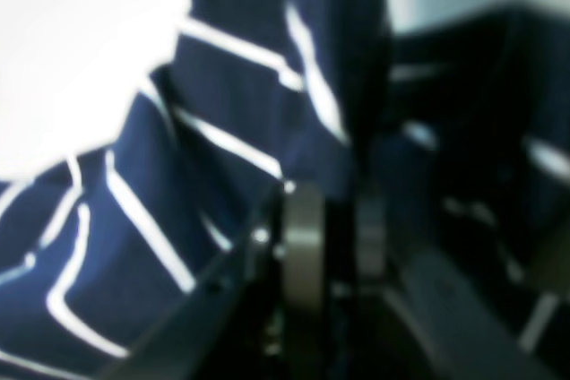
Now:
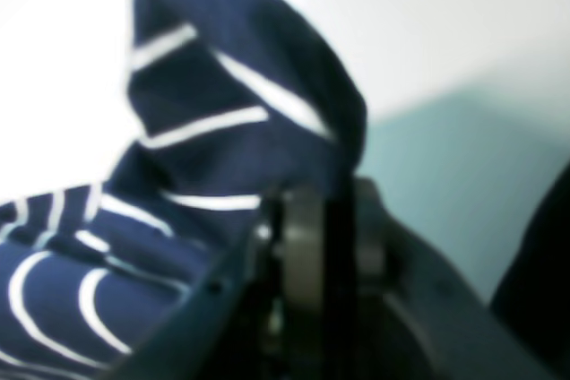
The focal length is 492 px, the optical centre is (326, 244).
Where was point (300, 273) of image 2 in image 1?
moved
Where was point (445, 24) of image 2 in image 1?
out of view
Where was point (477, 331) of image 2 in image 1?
on the gripper
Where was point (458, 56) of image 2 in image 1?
out of view
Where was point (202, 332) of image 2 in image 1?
on the gripper
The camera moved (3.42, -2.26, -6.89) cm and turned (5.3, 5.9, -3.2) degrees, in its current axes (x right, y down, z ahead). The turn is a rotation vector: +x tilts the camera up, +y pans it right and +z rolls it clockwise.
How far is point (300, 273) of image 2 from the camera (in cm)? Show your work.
Same point in image 1: it moved, so can't triangulate
Estimated depth ≈ 9.2 cm
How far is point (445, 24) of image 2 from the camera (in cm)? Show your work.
Same point in image 1: out of view, so can't triangulate
Estimated depth ≈ 24.5 cm
